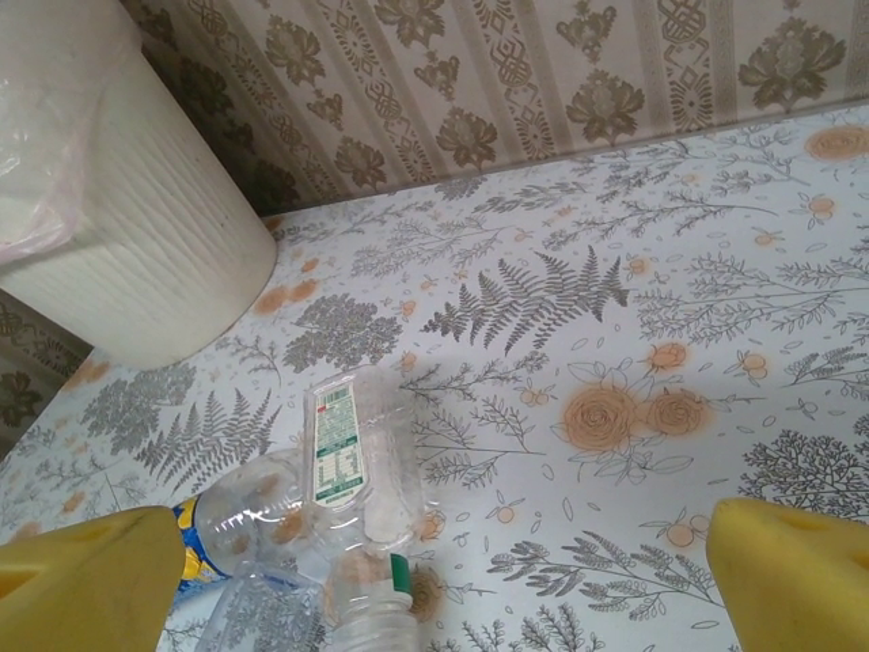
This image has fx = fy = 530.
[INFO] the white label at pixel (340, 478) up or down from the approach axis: down
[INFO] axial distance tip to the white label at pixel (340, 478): 6.0 in
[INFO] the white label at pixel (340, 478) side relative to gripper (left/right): left
